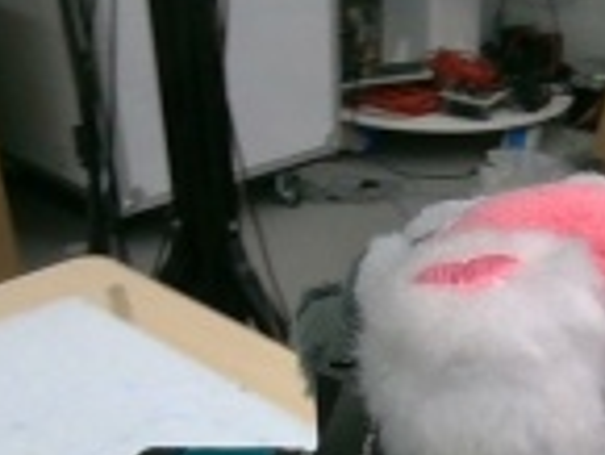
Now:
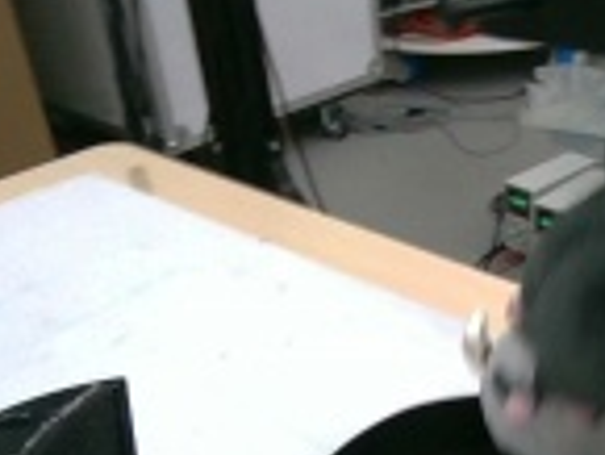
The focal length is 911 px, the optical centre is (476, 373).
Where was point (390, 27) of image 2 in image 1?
[349, 98]
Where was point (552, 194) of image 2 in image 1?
hidden
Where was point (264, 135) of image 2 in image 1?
[225, 216]
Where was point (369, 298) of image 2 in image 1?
out of view
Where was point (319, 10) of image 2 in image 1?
[282, 82]
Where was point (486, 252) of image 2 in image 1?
hidden
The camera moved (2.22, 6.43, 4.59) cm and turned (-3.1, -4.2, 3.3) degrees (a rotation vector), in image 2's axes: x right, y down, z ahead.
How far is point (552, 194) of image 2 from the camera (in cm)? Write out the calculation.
Match in image 1: hidden, so can't triangulate
Depth by eye: about 177.5 cm
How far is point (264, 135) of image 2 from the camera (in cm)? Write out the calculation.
Match in image 1: (225, 216)
Lens distortion: small
Without the rotation = (225, 216) rotated by (3.1, 4.2, -3.3) degrees = (283, 181)
Shift in y = 181 - 135 = 46 px
Pixels from centre = 181 - 373 = -192 px
Depth = (focal length * move down - pixels from centre * move ahead) / shift = (911 * 6.43 - (-192) * 4.59) / 46 = (5857.73 - (-881.28)) / 46 = 6739.01 / 46 = 146.5 cm
